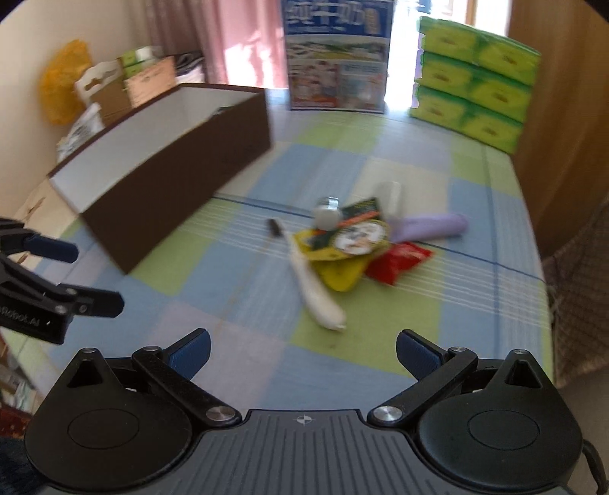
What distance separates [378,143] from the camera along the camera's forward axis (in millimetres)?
504

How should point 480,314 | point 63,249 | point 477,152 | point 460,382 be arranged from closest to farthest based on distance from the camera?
point 460,382 → point 63,249 → point 480,314 → point 477,152

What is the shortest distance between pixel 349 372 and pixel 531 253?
0.34 m

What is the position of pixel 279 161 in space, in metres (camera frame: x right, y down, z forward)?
(-0.047, -0.175, 0.478)

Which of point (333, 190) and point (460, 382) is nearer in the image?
point (460, 382)

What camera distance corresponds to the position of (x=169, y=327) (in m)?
0.28

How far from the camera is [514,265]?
32.7 cm

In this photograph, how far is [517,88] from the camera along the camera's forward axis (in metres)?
0.38

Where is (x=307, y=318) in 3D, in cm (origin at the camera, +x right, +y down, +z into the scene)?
(0.2, 6.0, 29.3)

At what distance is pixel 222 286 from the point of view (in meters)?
0.32

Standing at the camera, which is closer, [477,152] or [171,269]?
[171,269]

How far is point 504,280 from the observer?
1.031ft

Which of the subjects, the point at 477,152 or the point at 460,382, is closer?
the point at 460,382

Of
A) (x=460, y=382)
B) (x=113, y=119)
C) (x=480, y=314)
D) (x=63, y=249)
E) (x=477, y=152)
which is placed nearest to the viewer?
(x=460, y=382)

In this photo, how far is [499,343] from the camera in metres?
0.26

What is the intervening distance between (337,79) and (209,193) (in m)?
0.39

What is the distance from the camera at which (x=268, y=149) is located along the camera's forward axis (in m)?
0.49

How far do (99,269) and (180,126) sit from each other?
1.145 feet

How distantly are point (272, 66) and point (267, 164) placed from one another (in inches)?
55.29

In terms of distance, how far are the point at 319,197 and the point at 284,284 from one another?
162mm

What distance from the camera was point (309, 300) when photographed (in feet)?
0.98

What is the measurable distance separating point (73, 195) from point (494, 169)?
822 mm

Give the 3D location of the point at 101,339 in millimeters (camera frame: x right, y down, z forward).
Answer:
(-250, 96, 270)
